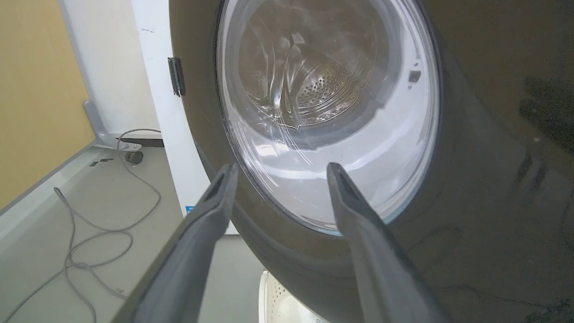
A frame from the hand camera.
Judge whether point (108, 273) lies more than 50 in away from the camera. No.
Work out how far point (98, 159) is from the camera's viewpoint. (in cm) Looks like 97.4 cm.
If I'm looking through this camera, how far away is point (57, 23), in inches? I'd estimate 28.2 in.
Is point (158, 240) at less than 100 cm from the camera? Yes.
